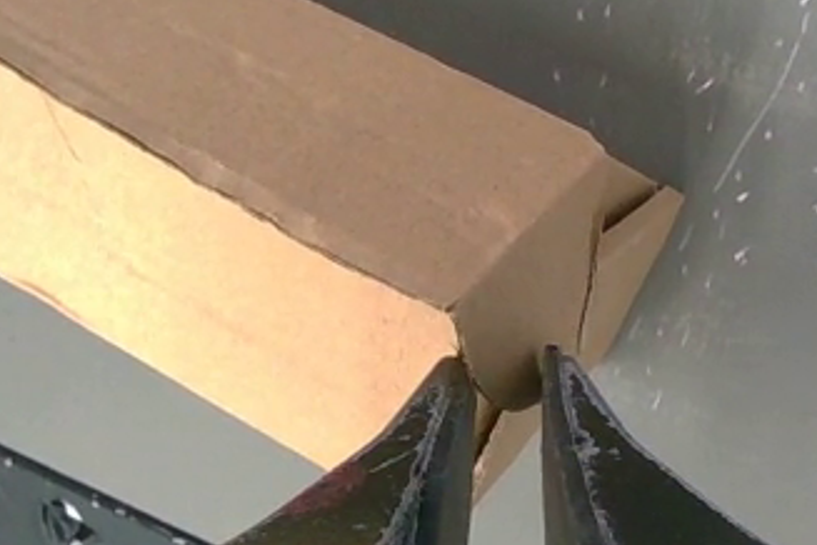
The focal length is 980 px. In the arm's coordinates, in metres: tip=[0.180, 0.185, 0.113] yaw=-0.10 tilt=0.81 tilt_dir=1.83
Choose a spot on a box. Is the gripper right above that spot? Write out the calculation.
Box: at (251, 188)
Spot straight below the gripper: (557, 339)
Gap right in the picture ≈ -0.040 m
Gap up in the picture ≈ 0.027 m
Picture right, in the arm's axes = (cos(yaw), sin(yaw)) = (cos(-0.10), sin(-0.10)) = (0.995, -0.100)
Picture up, in the arm's axes = (-sin(yaw), cos(yaw)) = (0.100, 0.995)
Move = gap right × picture right + gap up × picture up = -0.040 × (0.995, -0.100) + 0.027 × (0.100, 0.995) = (-0.037, 0.031) m
Goal = tip + move = (0.180, 0.185) + (-0.037, 0.031) = (0.143, 0.216) m
Length of the move = √((-0.037)² + 0.031²) = 0.048 m
Lined up (within 0.02 m)? 0.048 ≥ 0.02, so no
